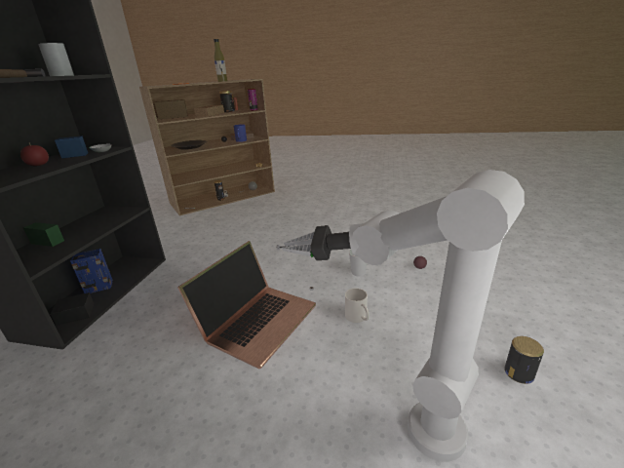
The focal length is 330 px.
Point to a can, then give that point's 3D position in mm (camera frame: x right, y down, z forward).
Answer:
(524, 360), at (558, 332, 874)

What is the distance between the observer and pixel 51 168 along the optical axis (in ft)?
3.612

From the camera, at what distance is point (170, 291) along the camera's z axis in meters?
1.394

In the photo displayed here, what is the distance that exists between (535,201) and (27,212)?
2.555 m

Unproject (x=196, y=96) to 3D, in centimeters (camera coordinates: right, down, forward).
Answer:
(-77.1, -92.0, 221.6)

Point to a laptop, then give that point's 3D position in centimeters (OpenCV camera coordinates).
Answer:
[242,308], at (-26.0, 27.8, 123.9)

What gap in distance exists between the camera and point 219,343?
108.9 cm

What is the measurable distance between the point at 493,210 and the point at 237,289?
956mm

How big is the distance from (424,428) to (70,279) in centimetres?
144.1

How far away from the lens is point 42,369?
104.8cm

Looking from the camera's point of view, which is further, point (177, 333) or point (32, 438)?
point (177, 333)

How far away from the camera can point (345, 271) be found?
1.455m

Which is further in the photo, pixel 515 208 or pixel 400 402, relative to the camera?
pixel 400 402

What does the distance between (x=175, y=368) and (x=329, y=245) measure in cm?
63.0

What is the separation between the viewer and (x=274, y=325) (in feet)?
3.789

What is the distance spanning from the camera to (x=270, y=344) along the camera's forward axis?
1.074 metres

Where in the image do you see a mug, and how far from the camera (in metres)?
(356,308), 1.134 metres

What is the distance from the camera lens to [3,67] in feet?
3.662

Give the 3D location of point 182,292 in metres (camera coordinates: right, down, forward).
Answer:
(-0.409, 0.184, 1.053)

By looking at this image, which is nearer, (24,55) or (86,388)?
(86,388)
